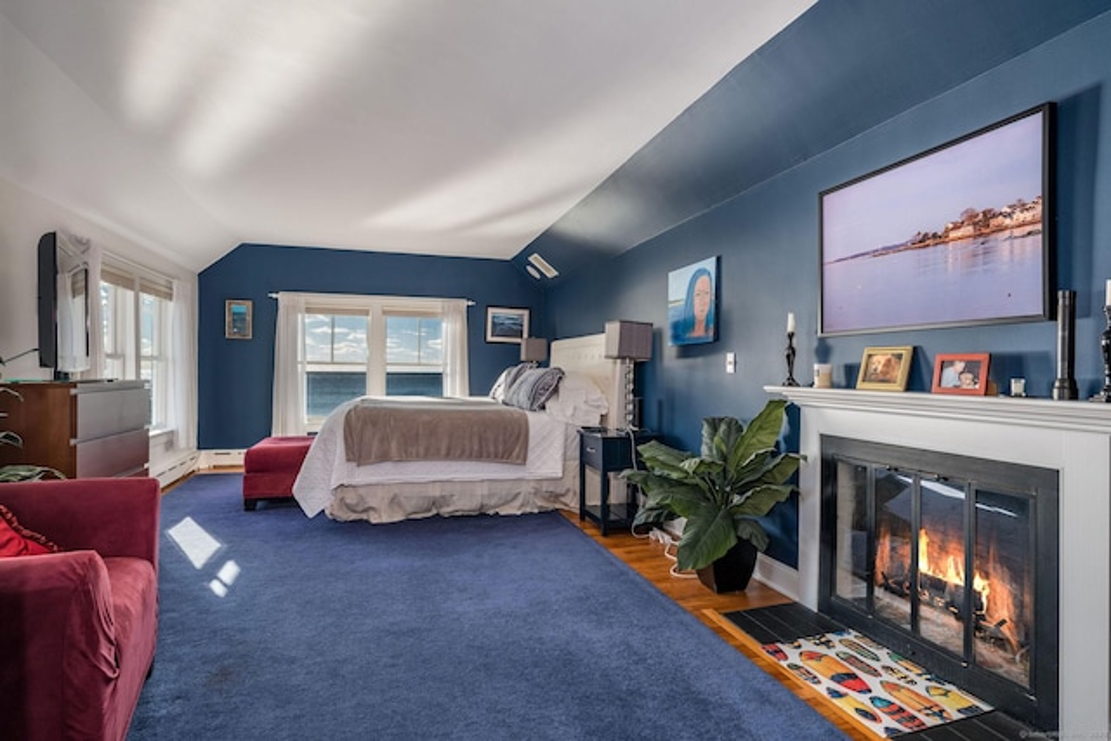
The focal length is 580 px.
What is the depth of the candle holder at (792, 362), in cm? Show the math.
Edge pixels: (791, 331), (791, 386)
Actual size ≈ 25.8 cm
Size in the image = 386 − 331 = 55 px
Distance = focal length × actual size / size in the image = 580 × 25.8 / 55 = 272.1 cm
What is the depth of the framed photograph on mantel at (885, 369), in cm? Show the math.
Edge pixels: (858, 372), (909, 371)
Actual size ≈ 20.3 cm
Size in the image = √((909 − 858)² + (372 − 371)²) = 51 px
Distance = focal length × actual size / size in the image = 580 × 20.3 / 51 = 230.9 cm
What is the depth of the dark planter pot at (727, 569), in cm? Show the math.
Edge pixels: (705, 586), (755, 547)
Actual size ≈ 31.2 cm
Size in the image = √((755 − 705)² + (586 − 547)²) = 63 px
Distance = focal length × actual size / size in the image = 580 × 31.2 / 63 = 287.2 cm
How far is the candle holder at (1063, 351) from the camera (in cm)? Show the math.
Edge pixels: (1065, 289), (1065, 400)
Actual size ≈ 31.4 cm
Size in the image = 400 − 289 = 111 px
Distance = focal length × actual size / size in the image = 580 × 31.4 / 111 = 164.1 cm
